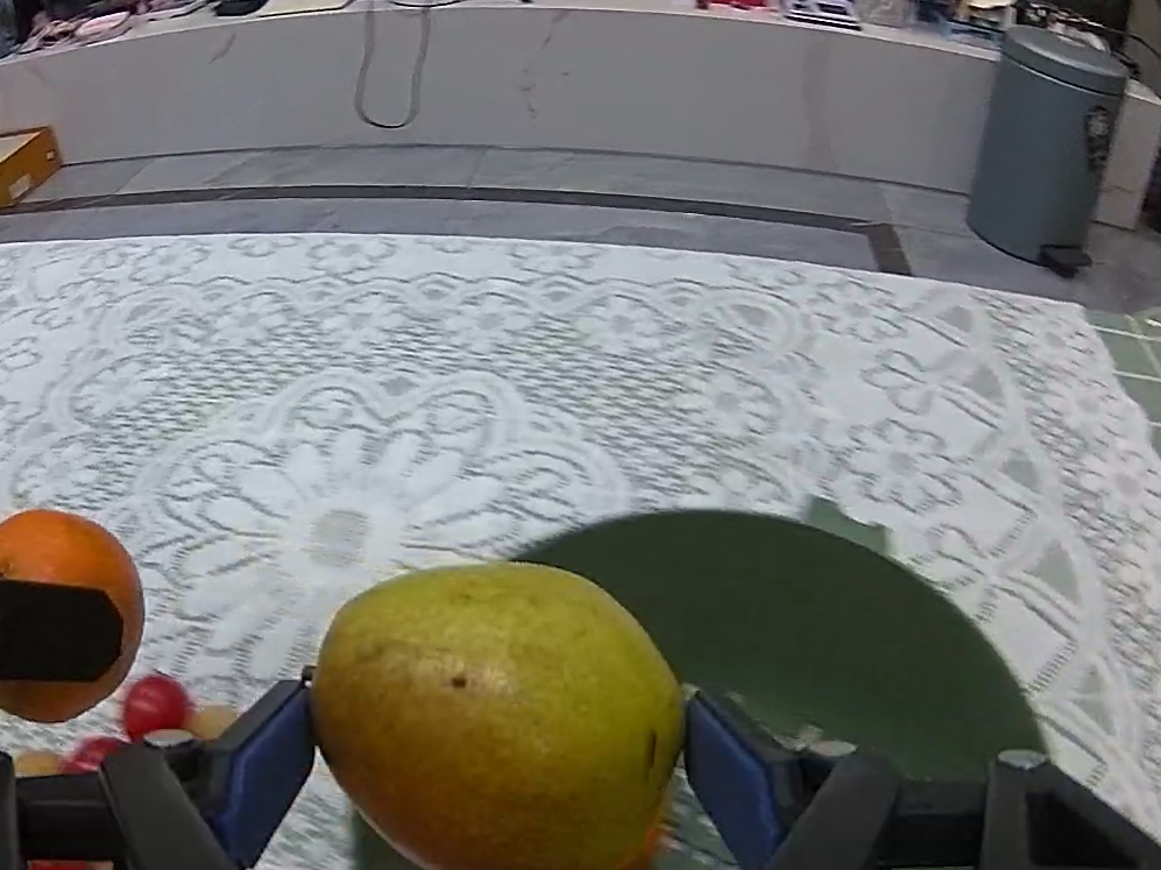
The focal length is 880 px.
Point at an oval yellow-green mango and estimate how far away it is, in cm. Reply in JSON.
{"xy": [500, 721], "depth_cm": 12.1}
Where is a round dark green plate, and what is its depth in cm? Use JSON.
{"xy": [843, 622], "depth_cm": 27.5}
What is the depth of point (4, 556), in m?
0.157
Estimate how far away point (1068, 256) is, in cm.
131.4
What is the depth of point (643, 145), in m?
1.620
